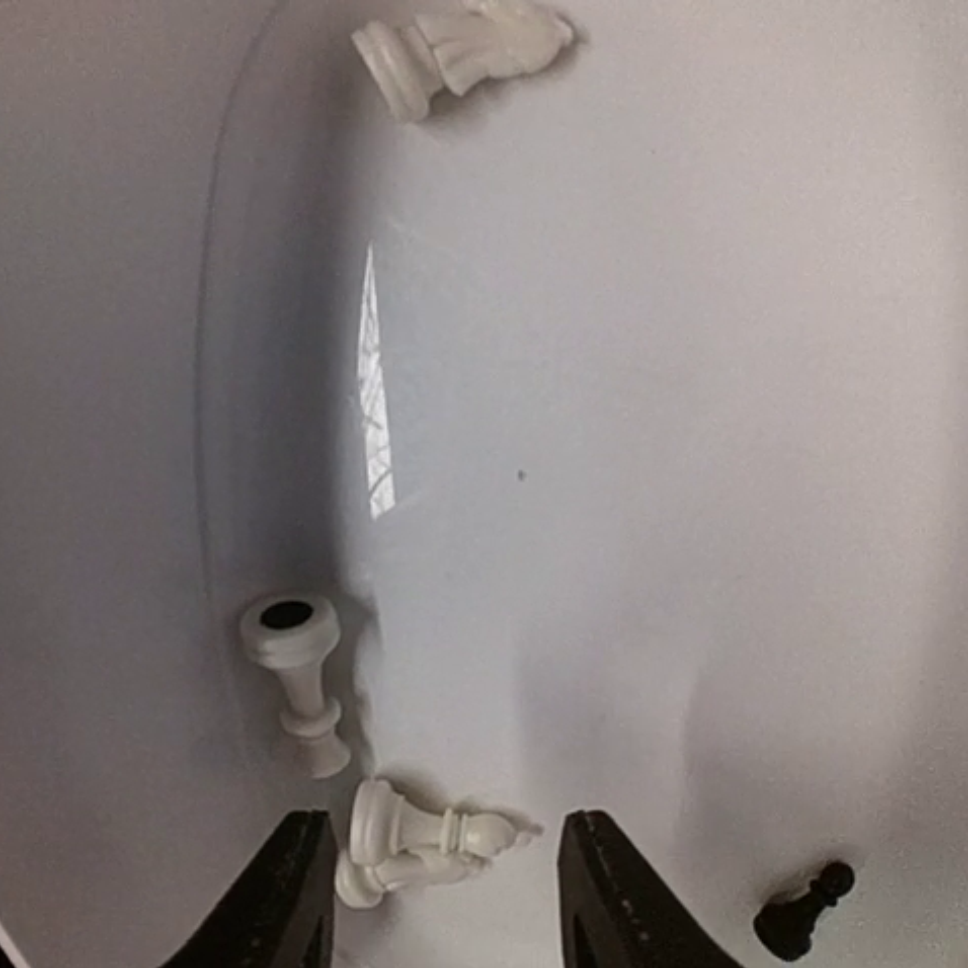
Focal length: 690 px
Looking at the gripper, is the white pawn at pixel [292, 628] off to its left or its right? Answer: Left, no doubt.
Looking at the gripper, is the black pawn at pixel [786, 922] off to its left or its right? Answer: Right, no doubt.
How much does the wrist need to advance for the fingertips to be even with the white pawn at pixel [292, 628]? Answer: That'd be 1.5 inches.
